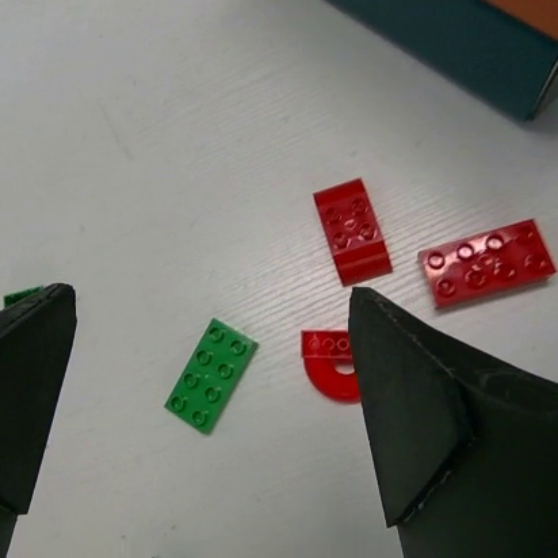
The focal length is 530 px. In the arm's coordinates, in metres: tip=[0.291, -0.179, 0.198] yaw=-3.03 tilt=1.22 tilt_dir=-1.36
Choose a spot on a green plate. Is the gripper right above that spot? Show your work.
Green plate: pixel (213, 375)
Where the gripper would land: (298, 358)
Error right in the picture ≈ -0.054 m
Error up in the picture ≈ -0.009 m
Picture right, in the arm's axes = (cos(yaw), sin(yaw)) = (cos(-3.03), sin(-3.03)) = (-0.994, -0.111)
Picture up, in the arm's axes = (-sin(yaw), cos(yaw)) = (0.111, -0.994)
Move = error right × picture right + error up × picture up = -0.054 × (-0.994, -0.111) + (-0.009) × (0.111, -0.994) = (0.053, 0.015) m
New position = tip + move = (0.291, -0.179) + (0.053, 0.015) = (0.344, -0.164) m
Distance to move = √(0.053² + 0.015²) = 0.055 m
Lined up (within 0.02 m)? 0.055 ≥ 0.02, so no
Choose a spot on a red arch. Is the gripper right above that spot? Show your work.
Red arch: pixel (332, 362)
Where the gripper would land: (298, 358)
Error right in the picture ≈ 0.019 m
Error up in the picture ≈ -0.002 m
Picture right, in the arm's axes = (cos(yaw), sin(yaw)) = (cos(-3.03), sin(-3.03)) = (-0.994, -0.111)
Picture up, in the arm's axes = (-sin(yaw), cos(yaw)) = (0.111, -0.994)
Move = error right × picture right + error up × picture up = 0.019 × (-0.994, -0.111) + (-0.002) × (0.111, -0.994) = (-0.019, 0.000) m
New position = tip + move = (0.291, -0.179) + (-0.019, 0.000) = (0.272, -0.179) m
Distance to move = √((-0.019)² + 0.000²) = 0.019 m
Lined up (within 0.02 m)? 0.019 < 0.02, so yes
